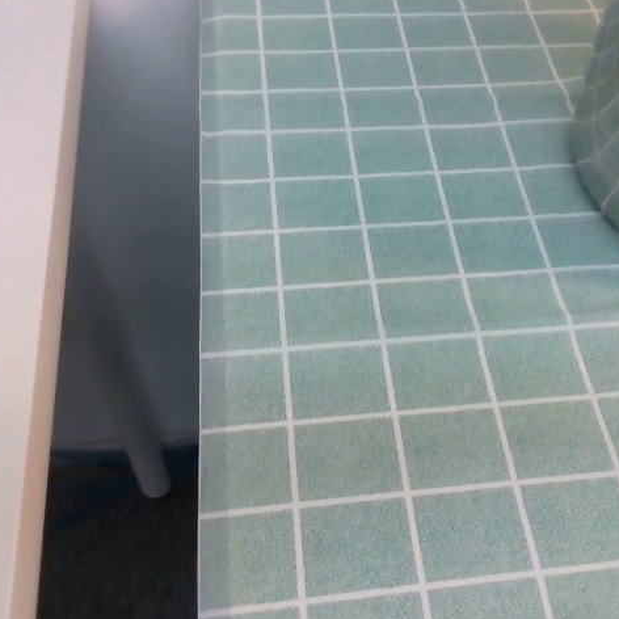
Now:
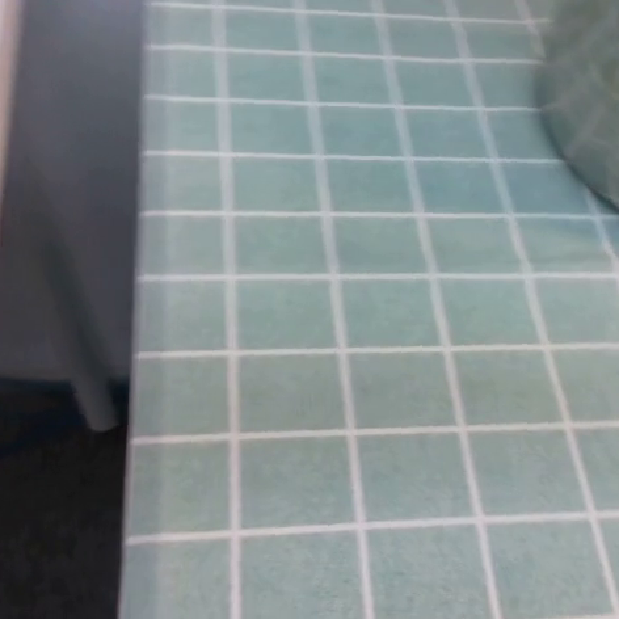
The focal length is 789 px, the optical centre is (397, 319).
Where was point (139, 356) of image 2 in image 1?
[204, 432]
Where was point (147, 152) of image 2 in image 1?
[204, 235]
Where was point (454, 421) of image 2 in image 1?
[507, 476]
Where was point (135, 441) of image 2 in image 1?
[203, 516]
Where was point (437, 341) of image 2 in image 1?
[485, 398]
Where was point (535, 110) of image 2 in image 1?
[570, 166]
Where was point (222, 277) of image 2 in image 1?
[277, 350]
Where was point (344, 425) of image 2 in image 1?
[400, 487]
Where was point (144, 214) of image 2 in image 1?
[203, 294]
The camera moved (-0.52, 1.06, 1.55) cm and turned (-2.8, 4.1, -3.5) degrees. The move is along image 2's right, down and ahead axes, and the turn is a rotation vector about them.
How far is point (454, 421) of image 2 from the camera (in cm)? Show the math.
Match in image 1: (507, 476)
Lens distortion: small
Corrected for the turn = (507, 476) rotated by (2.8, -4.1, 3.5) degrees = (441, 440)
Disparity in y = 440 - 421 = 19 px
Pixels from centre = 440 - 319 = 121 px
Depth = (focal length * move down - pixels from centre * move ahead) / disparity = (789 * 1.06 - 121 * 1.55) / 19 = (836.34 - 187.55) / 19 = 648.79 / 19 = 34.1 cm
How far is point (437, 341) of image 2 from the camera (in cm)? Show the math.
Match in image 1: (485, 398)
Lens distortion: small
Corrected for the turn = (485, 398) rotated by (2.8, -4.1, 3.5) degrees = (424, 362)
Disparity in y = 362 - 341 = 21 px
Pixels from centre = 362 - 319 = 43 px
Depth = (focal length * move down - pixels from centre * move ahead) / disparity = (789 * 1.06 - 43 * 1.55) / 21 = (836.34 - 66.65) / 21 = 769.69 / 21 = 36.7 cm
